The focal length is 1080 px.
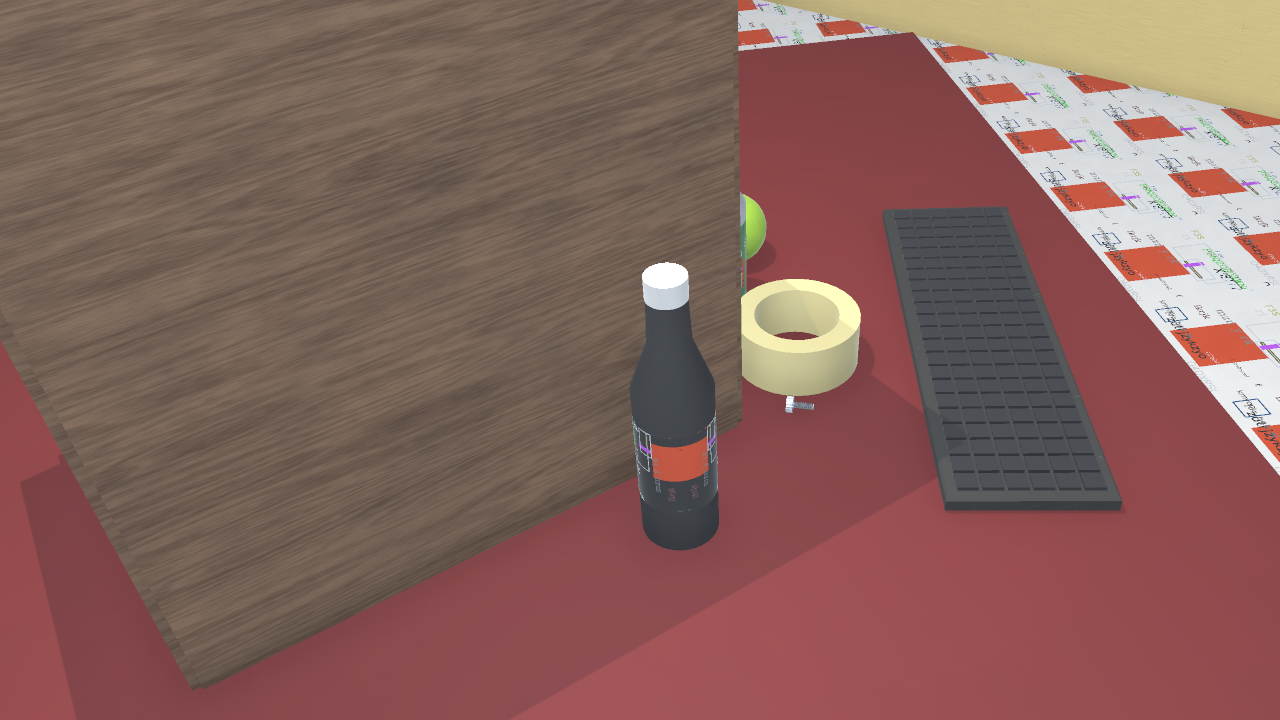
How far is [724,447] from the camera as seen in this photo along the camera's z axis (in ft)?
2.964

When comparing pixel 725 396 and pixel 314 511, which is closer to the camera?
pixel 314 511

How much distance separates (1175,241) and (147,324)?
2415 millimetres

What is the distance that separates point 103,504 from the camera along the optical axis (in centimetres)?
63.7

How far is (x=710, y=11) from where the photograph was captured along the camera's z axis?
27.19 inches

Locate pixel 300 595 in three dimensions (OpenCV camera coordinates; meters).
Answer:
(-0.237, 0.164, 0.752)

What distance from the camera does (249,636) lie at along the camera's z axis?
74.5 centimetres

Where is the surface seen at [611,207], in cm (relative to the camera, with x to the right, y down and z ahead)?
(-1.9, -10.3, 72.8)

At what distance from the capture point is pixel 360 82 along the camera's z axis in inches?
23.18

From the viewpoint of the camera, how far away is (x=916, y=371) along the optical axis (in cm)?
95.4

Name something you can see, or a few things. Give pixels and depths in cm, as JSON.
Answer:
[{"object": "bolt", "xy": [794, 404], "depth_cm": 92.7}, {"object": "bottle", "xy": [674, 419], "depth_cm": 73.6}]

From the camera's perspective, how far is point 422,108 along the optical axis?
0.616 m

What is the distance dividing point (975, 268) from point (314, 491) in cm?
66.7

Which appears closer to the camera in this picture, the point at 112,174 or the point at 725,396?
the point at 112,174

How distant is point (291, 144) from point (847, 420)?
52.4cm

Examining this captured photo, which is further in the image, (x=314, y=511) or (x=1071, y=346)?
(x=1071, y=346)

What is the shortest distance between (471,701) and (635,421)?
0.220 meters

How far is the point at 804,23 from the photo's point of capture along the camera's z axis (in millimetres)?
3639
